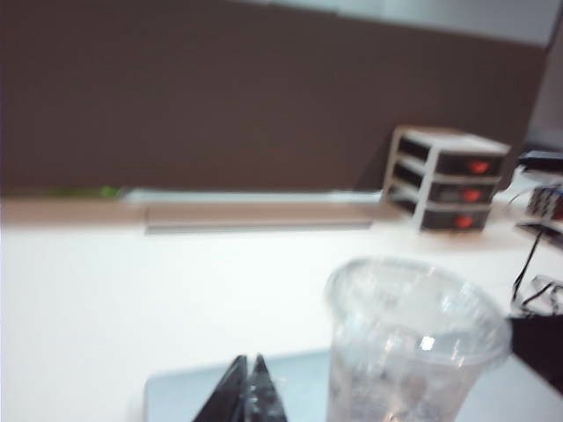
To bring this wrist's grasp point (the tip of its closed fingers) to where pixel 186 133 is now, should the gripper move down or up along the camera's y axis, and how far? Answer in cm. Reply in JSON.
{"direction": "up", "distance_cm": 16.8}

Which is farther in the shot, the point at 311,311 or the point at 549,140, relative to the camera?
the point at 549,140

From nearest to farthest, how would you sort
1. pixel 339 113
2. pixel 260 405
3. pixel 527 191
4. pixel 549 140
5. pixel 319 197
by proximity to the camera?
1. pixel 260 405
2. pixel 339 113
3. pixel 319 197
4. pixel 527 191
5. pixel 549 140

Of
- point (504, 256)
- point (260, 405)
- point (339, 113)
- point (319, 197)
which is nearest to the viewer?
point (260, 405)

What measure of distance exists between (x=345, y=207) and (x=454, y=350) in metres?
0.57

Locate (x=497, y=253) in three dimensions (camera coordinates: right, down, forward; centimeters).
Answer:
(33.3, 6.6, 64.0)

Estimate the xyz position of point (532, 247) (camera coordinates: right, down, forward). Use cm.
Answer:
(41.3, 6.0, 68.0)

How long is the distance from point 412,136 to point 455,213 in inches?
6.04

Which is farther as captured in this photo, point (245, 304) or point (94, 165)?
point (94, 165)

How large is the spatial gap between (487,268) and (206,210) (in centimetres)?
44.4

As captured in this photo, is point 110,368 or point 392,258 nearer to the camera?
point 110,368

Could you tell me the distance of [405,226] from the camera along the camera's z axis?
2.319 feet

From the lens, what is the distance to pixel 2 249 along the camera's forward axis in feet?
1.58

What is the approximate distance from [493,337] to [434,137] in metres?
0.55

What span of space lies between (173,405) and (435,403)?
0.17 m

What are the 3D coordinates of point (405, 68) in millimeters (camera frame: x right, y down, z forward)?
(212, -261, 727)

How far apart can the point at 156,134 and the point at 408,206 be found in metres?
0.46

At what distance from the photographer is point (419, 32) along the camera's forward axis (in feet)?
2.33

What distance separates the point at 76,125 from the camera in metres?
0.60

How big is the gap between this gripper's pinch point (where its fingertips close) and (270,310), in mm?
340

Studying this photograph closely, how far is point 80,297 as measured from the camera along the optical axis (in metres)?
0.41

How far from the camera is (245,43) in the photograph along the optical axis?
0.63 metres

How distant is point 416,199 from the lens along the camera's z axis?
69.3 cm

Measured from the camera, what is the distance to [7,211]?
0.58 meters

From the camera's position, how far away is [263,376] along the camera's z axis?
3.43 inches

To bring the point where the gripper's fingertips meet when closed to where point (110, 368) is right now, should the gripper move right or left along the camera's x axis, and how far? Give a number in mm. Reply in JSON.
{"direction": "left", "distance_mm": 137}

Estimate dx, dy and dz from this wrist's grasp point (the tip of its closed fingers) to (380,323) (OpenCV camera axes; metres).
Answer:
(0.056, 0.019, 0.108)
